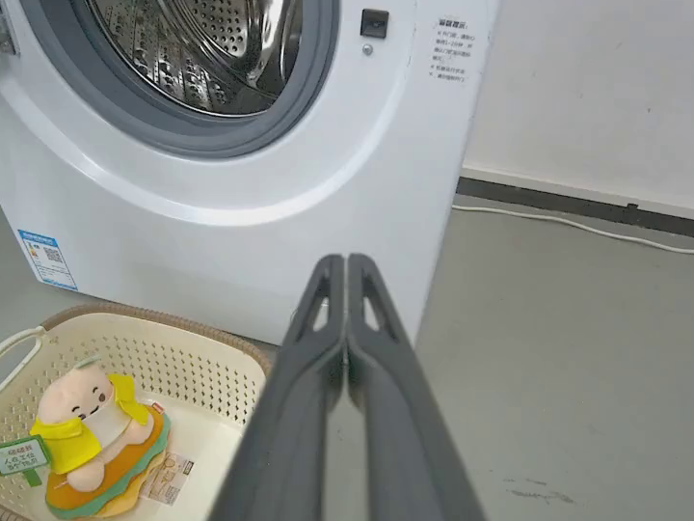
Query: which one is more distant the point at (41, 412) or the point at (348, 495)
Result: The point at (348, 495)
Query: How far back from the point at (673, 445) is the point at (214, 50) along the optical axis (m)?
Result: ~0.175 m
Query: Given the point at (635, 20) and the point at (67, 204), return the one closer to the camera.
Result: The point at (67, 204)
